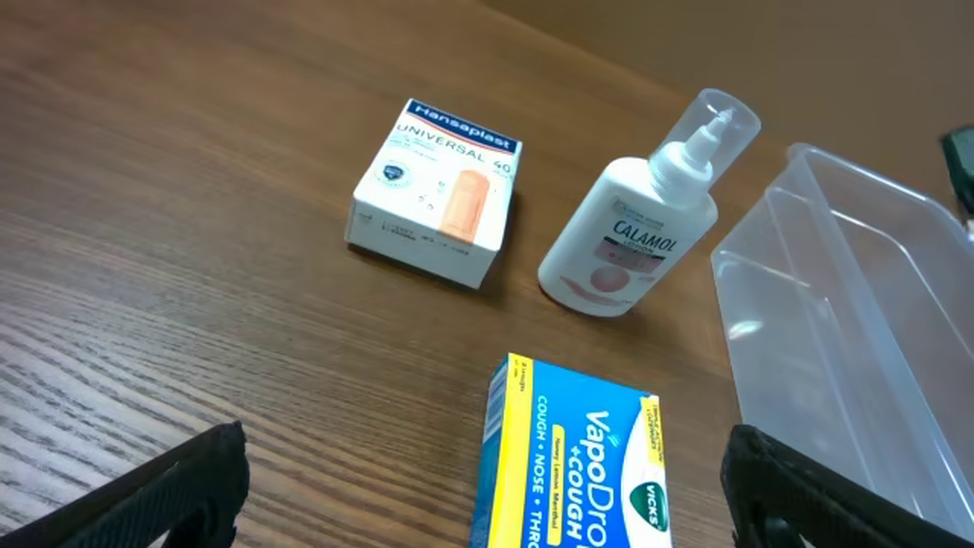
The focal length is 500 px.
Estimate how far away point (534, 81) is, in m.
0.476
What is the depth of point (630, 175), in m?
0.234
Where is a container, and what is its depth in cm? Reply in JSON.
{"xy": [843, 261], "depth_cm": 24.8}
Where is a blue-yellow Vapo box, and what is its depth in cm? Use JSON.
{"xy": [572, 471], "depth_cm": 20.3}
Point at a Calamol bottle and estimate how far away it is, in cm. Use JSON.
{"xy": [644, 215], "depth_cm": 23.9}
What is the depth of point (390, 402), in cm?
22.8
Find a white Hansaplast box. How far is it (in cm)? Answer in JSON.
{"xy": [431, 200], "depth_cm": 26.3}
